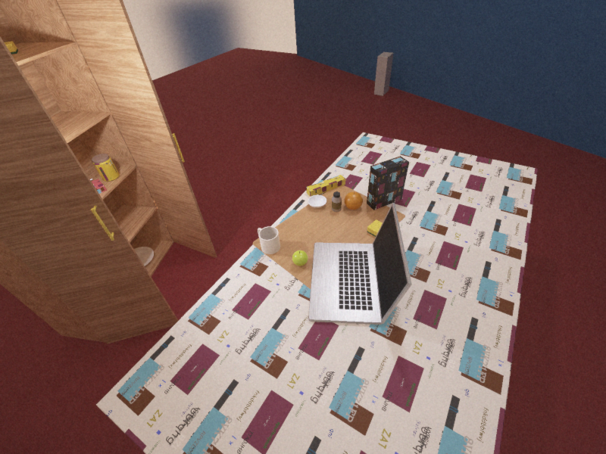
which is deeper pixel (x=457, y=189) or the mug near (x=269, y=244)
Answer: pixel (x=457, y=189)
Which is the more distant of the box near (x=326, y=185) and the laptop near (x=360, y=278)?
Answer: box
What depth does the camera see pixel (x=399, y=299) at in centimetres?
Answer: 89
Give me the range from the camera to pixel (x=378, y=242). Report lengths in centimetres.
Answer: 116
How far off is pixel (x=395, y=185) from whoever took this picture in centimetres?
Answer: 136
